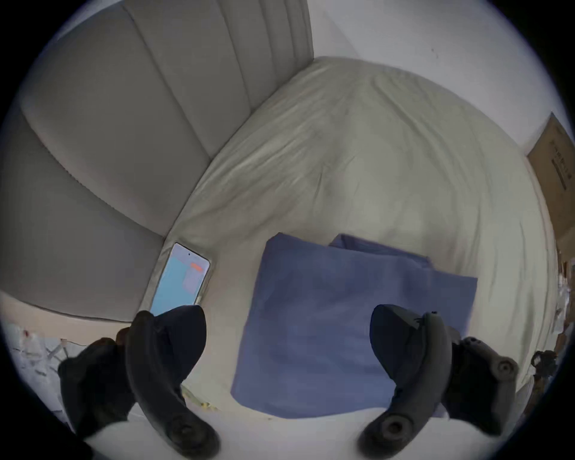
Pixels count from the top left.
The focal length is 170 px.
<question>what is distance of the spot near x=327, y=327 to the camera</question>
<answer>6.0in</answer>
<question>What's the distance from my viewpoint to the lit screen near x=184, y=279?</question>
<answer>7.4in</answer>
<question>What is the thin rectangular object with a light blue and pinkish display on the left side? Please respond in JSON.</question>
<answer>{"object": "smartphone"}</answer>
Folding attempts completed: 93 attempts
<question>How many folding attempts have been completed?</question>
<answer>A total of 93 folding attempts have been completed.</answer>
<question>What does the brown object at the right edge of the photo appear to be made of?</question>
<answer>Cardboard</answer>
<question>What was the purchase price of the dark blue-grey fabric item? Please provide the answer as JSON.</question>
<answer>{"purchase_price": null, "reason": "The price cannot be determined from the photo."}</answer>
<question>Could you check which is nearer to the camera, pixel x=385, y=175 or pixel x=262, y=367?</question>
<answer>pixel x=262, y=367</answer>
